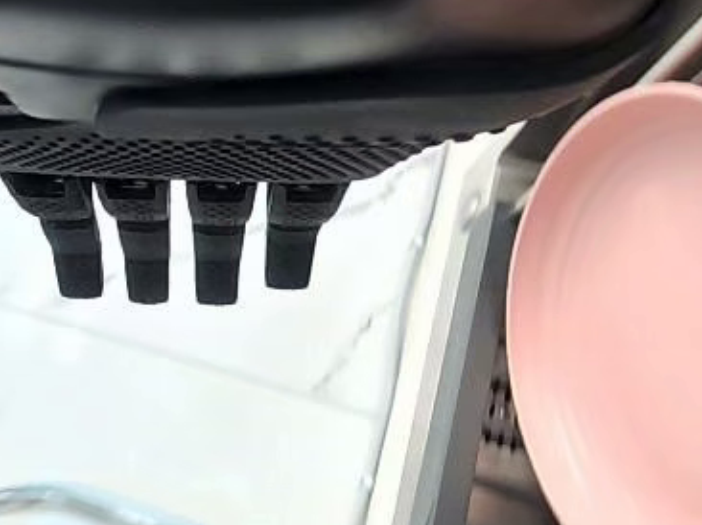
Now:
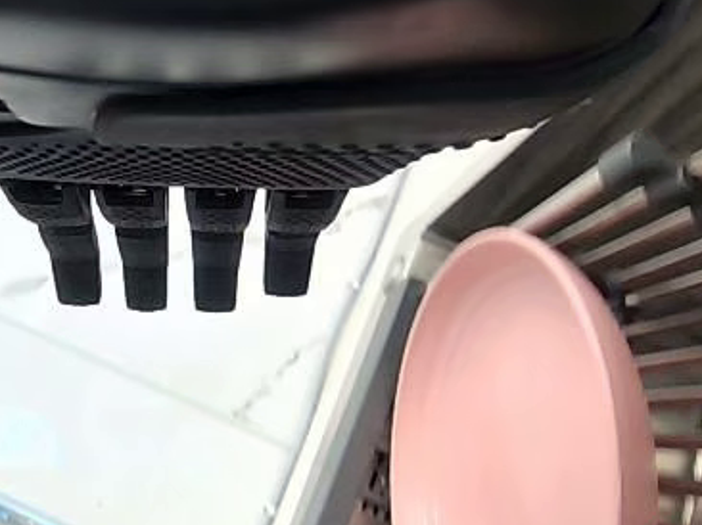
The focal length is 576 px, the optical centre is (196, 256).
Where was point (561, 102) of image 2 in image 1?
on the gripper
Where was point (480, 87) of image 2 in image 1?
on the gripper
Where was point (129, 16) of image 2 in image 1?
on the gripper
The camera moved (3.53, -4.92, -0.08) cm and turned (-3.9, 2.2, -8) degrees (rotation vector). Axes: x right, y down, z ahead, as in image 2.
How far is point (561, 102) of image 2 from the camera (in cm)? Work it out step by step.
Match in image 1: it moves with the camera, so can't triangulate
Depth ≈ 6.0 cm
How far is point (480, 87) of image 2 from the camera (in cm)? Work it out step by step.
Match in image 1: it moves with the camera, so can't triangulate
Depth ≈ 5.9 cm
